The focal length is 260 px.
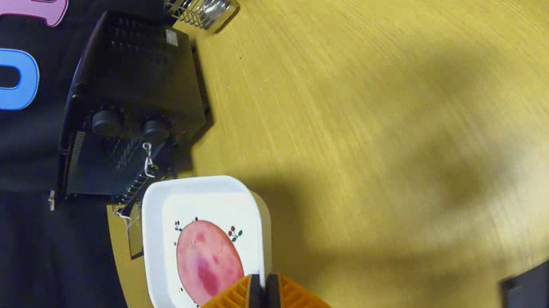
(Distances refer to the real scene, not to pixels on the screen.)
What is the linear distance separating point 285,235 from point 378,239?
99 millimetres

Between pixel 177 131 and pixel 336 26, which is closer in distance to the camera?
pixel 336 26

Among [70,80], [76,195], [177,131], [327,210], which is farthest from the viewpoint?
[70,80]

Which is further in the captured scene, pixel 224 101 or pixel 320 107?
pixel 224 101

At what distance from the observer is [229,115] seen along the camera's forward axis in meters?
0.335

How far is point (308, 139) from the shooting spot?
246 mm

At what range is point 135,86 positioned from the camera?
26.7 cm

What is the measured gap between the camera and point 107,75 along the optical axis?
245mm

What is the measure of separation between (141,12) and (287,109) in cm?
65.3

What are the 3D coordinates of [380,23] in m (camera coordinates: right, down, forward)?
(0.099, -0.142, 0.201)

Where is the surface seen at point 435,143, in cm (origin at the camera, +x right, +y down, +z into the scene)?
(11.7, -1.1, 16.5)

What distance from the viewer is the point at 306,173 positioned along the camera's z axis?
243 mm

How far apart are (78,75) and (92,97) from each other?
0.044 m

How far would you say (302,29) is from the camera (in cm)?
26.5

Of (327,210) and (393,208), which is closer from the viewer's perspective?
(393,208)

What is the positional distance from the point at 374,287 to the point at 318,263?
0.061 meters

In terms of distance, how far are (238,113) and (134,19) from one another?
27.2 cm

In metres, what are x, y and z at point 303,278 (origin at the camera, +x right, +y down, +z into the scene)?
(0.029, 0.139, 0.228)

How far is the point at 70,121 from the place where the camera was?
229mm

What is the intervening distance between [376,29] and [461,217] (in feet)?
0.639

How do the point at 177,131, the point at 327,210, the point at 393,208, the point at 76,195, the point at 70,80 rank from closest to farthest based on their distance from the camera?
the point at 393,208, the point at 327,210, the point at 177,131, the point at 76,195, the point at 70,80

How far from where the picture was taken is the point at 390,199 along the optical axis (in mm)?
184

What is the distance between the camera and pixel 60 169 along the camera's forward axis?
30.0cm
